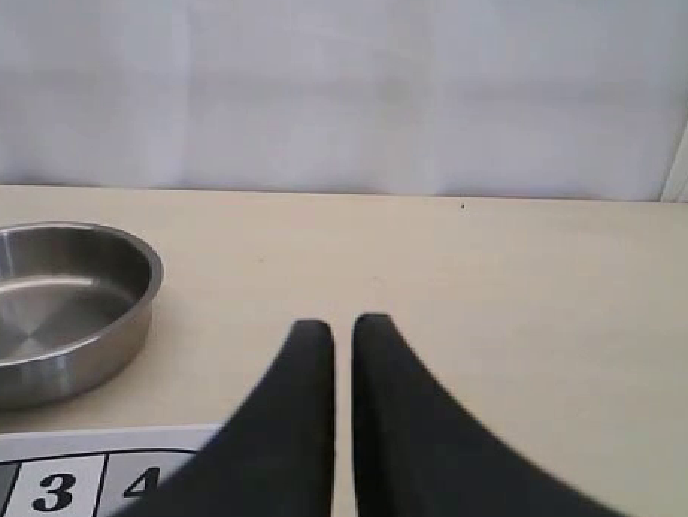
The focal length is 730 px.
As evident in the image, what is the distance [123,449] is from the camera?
1.350 feet

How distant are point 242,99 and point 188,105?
5.1 centimetres

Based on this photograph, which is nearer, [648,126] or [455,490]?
[455,490]

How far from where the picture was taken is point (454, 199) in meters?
0.735

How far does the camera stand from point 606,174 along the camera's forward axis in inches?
28.79

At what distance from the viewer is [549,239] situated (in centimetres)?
66.5

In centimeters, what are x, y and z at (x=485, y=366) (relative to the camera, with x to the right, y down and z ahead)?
(9.3, 7.0, 49.5)

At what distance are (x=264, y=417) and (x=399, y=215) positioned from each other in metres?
0.615

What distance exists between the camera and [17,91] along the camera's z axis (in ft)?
2.181

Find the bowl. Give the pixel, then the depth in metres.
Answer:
[14, 308], 0.521 metres

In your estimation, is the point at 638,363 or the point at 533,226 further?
the point at 533,226

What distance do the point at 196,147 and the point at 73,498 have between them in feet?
1.292

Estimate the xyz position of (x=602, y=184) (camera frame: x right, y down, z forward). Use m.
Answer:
(0.254, -0.074, 0.737)

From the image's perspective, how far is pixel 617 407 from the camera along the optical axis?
0.466 meters

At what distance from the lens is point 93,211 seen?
0.670 meters

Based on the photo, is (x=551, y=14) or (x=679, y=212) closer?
(x=551, y=14)

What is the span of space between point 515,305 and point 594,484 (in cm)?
17.6

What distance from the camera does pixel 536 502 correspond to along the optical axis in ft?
0.217
